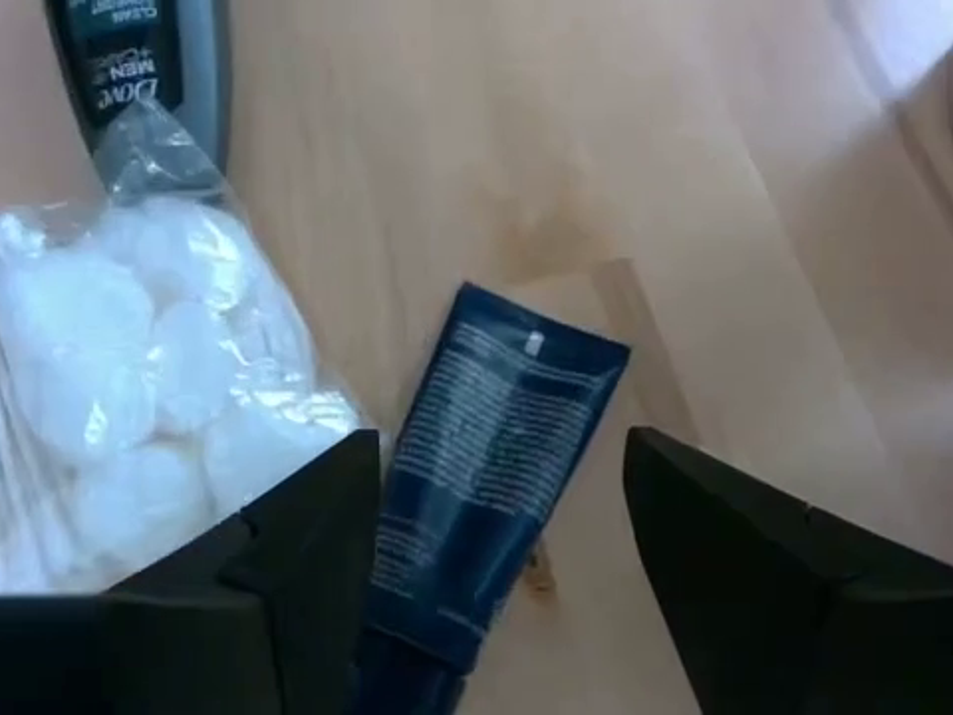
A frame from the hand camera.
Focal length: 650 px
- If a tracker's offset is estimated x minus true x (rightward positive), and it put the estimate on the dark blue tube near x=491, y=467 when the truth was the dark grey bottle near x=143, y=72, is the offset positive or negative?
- Positive.
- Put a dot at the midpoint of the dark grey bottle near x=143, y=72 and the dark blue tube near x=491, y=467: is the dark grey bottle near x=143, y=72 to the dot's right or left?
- Left.
